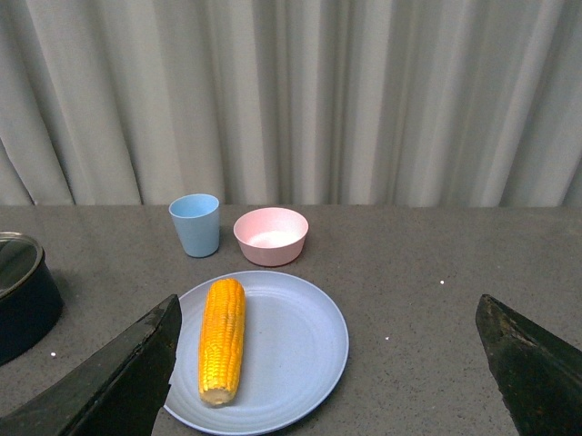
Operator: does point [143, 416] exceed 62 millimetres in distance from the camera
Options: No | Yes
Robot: Yes
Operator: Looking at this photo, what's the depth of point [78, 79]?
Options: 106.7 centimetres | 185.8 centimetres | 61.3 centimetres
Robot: 61.3 centimetres
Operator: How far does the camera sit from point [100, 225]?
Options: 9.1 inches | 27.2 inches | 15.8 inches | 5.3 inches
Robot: 27.2 inches
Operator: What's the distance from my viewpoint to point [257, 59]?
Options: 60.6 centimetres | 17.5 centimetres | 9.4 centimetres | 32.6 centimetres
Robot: 60.6 centimetres
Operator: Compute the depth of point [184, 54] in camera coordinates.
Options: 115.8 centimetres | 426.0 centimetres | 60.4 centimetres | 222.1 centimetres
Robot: 60.4 centimetres
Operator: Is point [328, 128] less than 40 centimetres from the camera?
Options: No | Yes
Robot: No
